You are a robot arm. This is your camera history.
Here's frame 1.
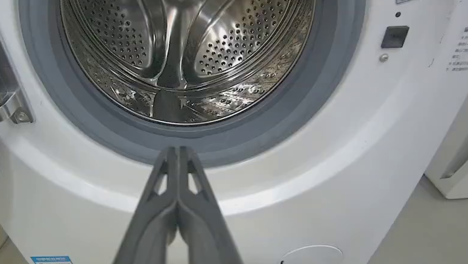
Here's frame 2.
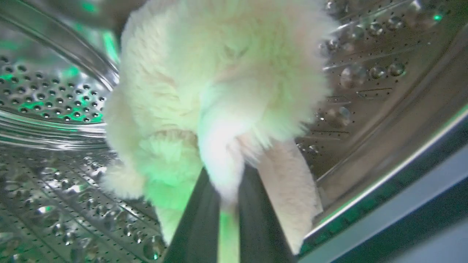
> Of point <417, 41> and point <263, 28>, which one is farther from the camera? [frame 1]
Point <263, 28> is further away.
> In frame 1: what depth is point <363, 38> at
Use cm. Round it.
Approximately 33 centimeters.
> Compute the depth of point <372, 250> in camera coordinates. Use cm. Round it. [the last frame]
10 centimeters or so.
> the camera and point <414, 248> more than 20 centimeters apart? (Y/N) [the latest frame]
N
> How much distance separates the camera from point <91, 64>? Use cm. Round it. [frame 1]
Estimated at 38 centimeters.
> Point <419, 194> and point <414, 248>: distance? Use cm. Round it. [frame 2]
About 3 centimeters apart.
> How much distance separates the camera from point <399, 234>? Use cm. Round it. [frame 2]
Estimated at 9 centimeters.
